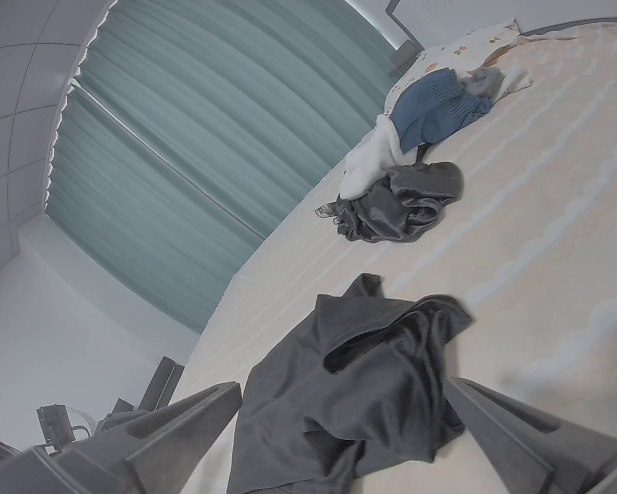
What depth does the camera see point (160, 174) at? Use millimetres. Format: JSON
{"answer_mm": 1659}
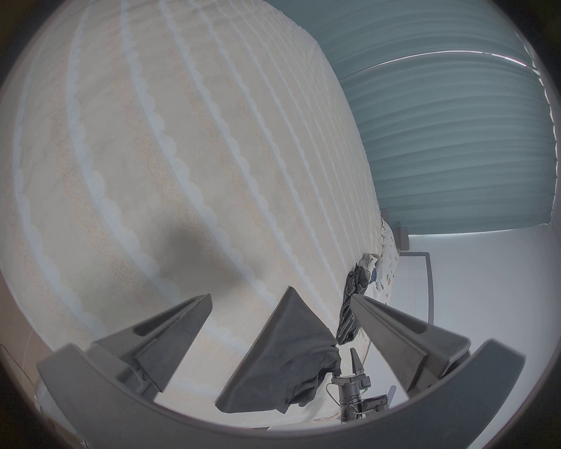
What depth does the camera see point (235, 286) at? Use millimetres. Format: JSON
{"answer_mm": 169}
